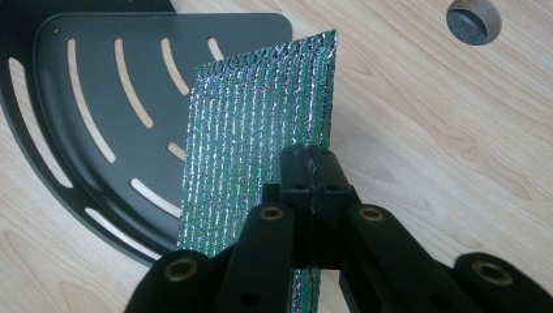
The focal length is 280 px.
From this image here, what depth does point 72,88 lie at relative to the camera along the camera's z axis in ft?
0.778

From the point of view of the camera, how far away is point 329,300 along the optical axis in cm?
21.2

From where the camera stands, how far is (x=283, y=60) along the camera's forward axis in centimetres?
13.5

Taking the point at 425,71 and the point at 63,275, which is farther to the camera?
the point at 425,71

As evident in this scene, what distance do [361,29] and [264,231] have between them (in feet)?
0.784

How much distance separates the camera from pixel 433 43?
0.822 ft

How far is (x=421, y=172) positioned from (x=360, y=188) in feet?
0.173

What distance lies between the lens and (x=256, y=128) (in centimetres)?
14.9

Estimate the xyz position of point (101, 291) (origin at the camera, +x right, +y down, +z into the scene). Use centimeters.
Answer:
(-13.1, 10.1, 21.1)

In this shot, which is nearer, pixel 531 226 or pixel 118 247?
pixel 118 247

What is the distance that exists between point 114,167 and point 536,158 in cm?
34.8

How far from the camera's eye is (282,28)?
248 mm

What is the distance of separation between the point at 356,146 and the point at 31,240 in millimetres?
265

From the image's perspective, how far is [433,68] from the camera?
247 mm

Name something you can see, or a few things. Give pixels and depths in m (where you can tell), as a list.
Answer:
- silver-green mesh sheet (257, 137)
- black slotted corner tray (84, 137): 0.230 m

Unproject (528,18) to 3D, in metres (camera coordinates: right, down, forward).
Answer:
(0.230, -0.125, 0.257)

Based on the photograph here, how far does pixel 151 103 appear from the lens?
9.30 inches
